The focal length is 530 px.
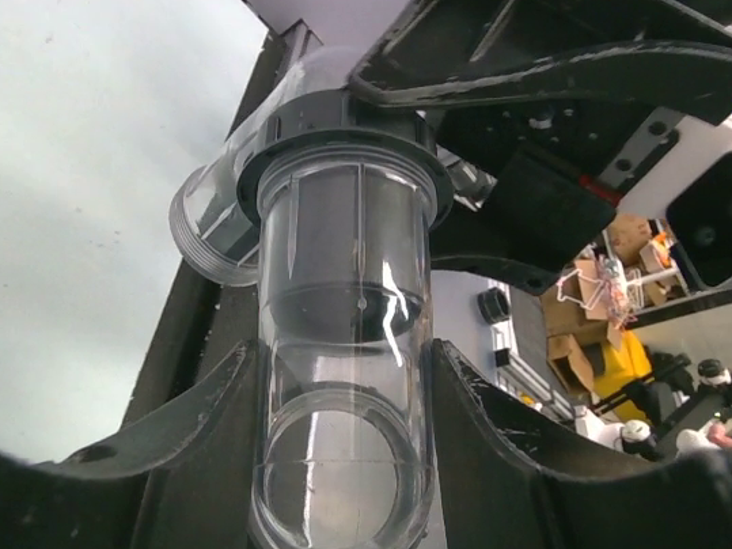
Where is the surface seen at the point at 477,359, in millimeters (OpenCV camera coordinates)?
(162, 125, 781)

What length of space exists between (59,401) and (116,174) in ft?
0.583

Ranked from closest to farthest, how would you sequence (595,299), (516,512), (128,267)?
(516,512) < (128,267) < (595,299)

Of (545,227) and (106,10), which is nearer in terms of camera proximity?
(545,227)

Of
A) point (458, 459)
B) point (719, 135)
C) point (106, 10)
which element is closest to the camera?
point (458, 459)

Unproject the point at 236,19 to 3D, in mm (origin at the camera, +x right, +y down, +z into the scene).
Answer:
(-149, -293, 606)

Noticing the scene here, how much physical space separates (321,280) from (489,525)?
6.8 centimetres

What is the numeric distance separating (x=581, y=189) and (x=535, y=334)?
3522 millimetres

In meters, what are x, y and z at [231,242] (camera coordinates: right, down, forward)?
(-0.052, -0.012, 0.203)

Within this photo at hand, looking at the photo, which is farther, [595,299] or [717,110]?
[595,299]

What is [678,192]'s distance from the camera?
0.679 ft

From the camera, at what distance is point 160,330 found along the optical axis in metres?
0.387

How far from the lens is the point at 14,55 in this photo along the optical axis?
36.8 centimetres

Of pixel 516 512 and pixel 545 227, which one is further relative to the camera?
pixel 545 227

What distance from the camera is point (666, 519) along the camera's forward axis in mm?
41

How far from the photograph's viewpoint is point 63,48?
1.322 feet

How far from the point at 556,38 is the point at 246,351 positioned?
11.7cm

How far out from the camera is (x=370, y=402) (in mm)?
117

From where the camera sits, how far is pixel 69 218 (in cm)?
35.9

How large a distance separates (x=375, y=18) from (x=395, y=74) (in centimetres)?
65.0

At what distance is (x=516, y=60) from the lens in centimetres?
14.4

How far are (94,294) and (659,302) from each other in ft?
13.750

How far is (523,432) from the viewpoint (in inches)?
3.29
